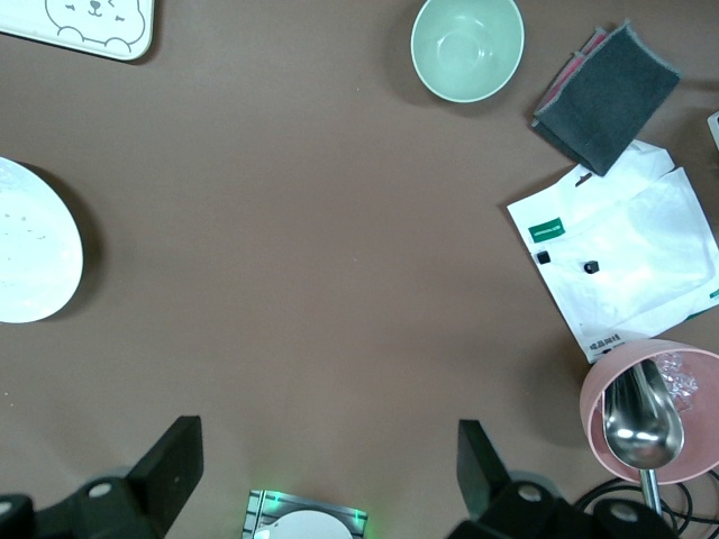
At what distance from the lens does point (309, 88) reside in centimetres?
52.7

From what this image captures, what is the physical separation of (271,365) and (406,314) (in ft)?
0.69

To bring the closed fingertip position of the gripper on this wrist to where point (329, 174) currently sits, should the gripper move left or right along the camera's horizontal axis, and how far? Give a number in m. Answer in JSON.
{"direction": "left", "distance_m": 0.031}

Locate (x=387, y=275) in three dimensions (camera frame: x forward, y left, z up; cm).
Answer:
(59.1, -3.3, -0.6)

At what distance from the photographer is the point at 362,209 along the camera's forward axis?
567 mm

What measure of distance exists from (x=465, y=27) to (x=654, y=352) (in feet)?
1.47

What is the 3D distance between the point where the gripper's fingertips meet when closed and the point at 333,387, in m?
0.49

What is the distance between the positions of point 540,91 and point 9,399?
875mm

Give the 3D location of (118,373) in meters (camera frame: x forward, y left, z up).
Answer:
(0.645, 0.365, -0.153)

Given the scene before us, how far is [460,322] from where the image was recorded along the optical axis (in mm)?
607

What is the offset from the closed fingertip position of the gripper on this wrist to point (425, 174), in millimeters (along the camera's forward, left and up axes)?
(388, -90, 183)

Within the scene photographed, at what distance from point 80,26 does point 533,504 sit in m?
0.66

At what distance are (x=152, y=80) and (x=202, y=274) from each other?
25.2cm

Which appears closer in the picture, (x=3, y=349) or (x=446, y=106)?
(x=446, y=106)

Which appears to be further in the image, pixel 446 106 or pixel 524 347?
pixel 524 347

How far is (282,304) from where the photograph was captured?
60.7cm

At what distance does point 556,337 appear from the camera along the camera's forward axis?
0.61m

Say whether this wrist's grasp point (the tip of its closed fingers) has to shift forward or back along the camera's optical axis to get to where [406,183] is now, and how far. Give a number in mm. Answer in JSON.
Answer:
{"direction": "forward", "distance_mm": 392}

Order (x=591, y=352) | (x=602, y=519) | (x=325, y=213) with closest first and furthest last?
(x=602, y=519) → (x=325, y=213) → (x=591, y=352)

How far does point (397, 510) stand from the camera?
0.70 metres

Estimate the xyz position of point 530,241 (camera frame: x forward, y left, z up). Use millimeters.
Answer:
(568, -220, 39)

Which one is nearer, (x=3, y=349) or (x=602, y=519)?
(x=602, y=519)

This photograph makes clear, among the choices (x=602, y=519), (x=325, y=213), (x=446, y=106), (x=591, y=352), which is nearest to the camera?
(x=602, y=519)

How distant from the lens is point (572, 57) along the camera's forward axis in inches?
20.04

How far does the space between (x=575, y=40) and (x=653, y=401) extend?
462mm

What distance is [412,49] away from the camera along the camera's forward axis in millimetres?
475

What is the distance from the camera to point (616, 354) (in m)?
0.57
